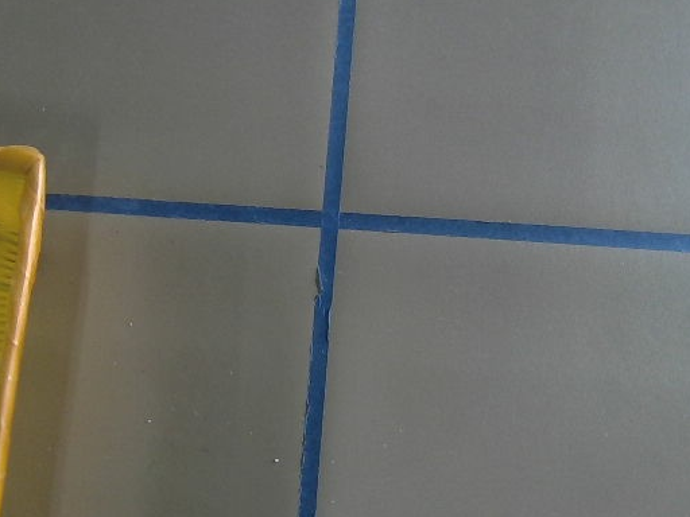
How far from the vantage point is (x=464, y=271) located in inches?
14.23

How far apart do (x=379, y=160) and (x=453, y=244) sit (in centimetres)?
6.6

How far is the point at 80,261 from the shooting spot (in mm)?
376

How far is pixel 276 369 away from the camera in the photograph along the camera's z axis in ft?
1.201

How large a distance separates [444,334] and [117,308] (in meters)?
0.192

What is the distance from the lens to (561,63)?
1.189 ft

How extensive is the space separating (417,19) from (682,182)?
183 millimetres

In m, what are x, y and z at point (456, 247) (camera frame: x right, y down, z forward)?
(0.065, -0.007, 0.362)

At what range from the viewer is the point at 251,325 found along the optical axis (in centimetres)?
36.8

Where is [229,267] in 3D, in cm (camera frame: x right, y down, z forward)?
(-6.8, 0.5, 37.1)

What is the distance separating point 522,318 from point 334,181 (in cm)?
13.5

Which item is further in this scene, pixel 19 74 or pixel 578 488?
pixel 19 74

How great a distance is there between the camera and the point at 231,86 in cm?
37.6

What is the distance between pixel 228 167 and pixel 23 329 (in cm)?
14.0

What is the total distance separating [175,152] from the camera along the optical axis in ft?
1.234

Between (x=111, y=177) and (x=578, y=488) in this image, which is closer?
(x=578, y=488)

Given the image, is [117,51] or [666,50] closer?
[666,50]

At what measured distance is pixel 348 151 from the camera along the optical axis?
14.54 inches

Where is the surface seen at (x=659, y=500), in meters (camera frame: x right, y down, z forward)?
(0.177, 0.136, 0.349)

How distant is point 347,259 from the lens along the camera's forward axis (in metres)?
0.367

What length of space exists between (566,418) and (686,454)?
69 mm
